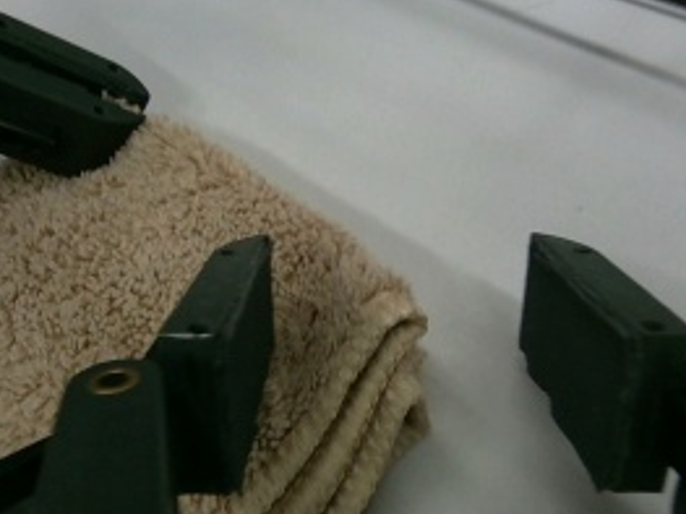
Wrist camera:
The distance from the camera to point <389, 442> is 97 mm.
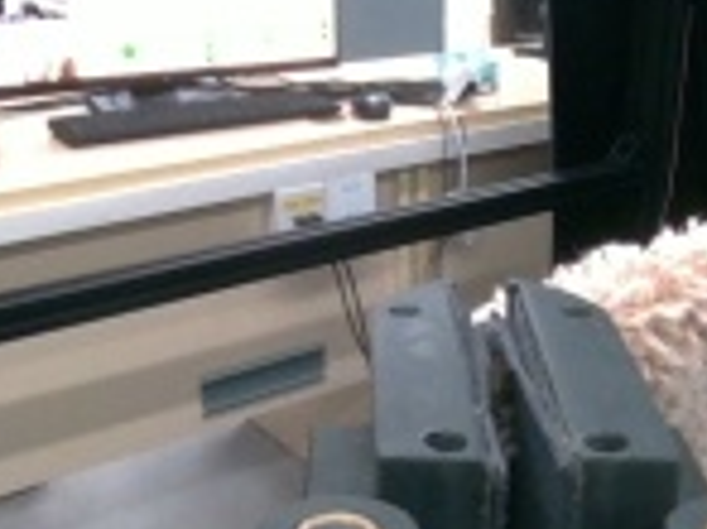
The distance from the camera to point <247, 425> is 2203 mm.
